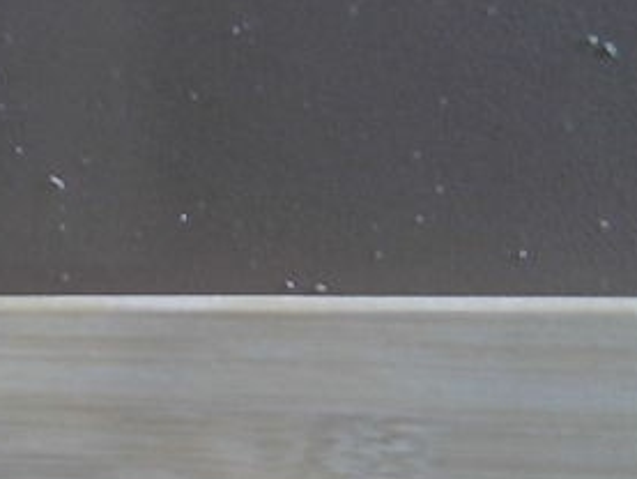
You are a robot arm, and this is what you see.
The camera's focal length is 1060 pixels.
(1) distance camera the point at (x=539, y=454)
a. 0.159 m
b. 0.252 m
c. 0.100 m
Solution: a. 0.159 m
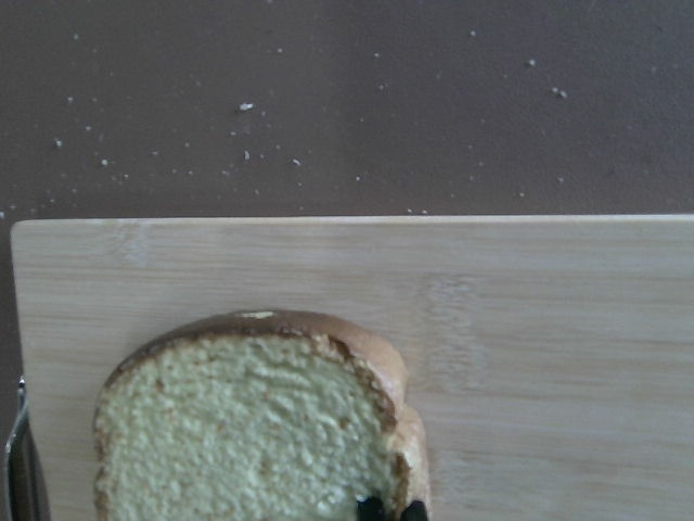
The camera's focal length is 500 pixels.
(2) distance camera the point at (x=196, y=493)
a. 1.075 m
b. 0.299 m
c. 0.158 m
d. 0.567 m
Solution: c. 0.158 m
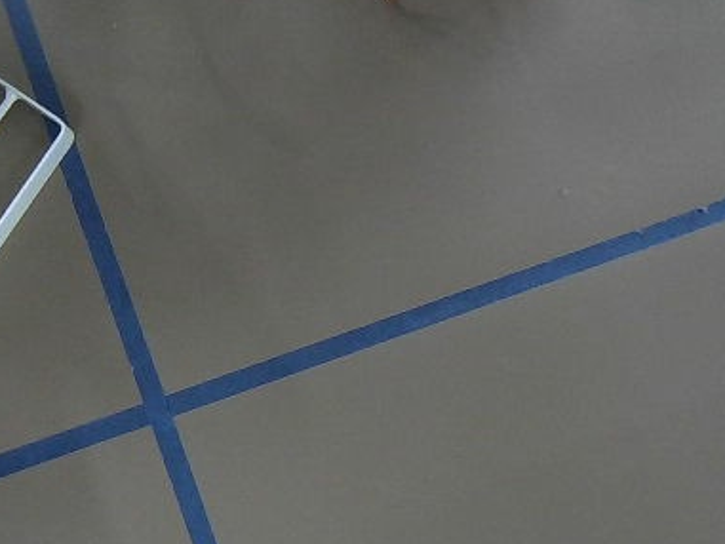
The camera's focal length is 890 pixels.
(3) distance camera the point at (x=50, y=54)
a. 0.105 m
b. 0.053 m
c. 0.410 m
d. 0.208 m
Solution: c. 0.410 m
